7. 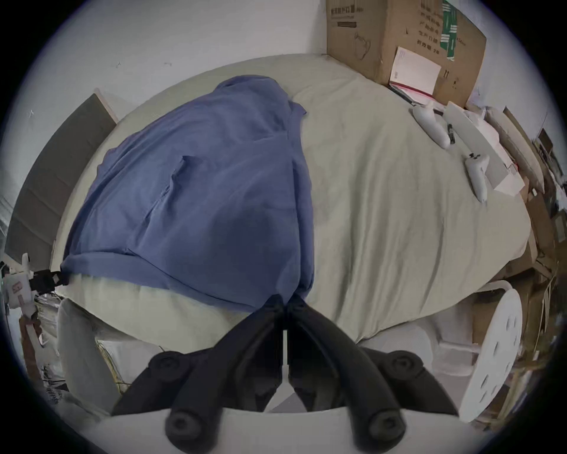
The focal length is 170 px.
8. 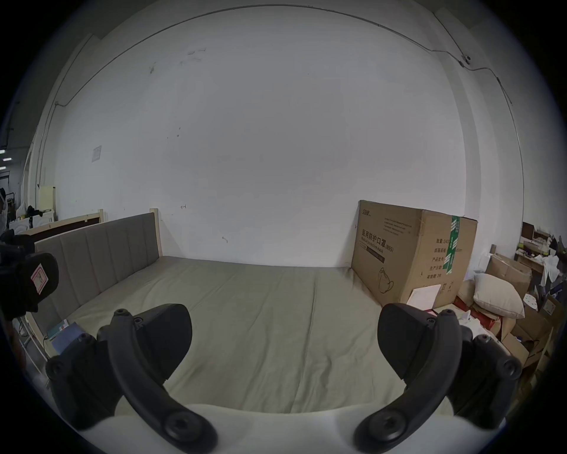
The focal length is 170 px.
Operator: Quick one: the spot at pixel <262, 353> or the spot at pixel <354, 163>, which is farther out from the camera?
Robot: The spot at pixel <354, 163>
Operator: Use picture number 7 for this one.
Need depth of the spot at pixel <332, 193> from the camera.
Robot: 17.5 cm
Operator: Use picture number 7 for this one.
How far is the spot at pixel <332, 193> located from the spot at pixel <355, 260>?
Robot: 7.6 cm
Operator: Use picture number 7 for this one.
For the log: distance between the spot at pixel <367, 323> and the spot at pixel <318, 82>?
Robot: 51.1 cm
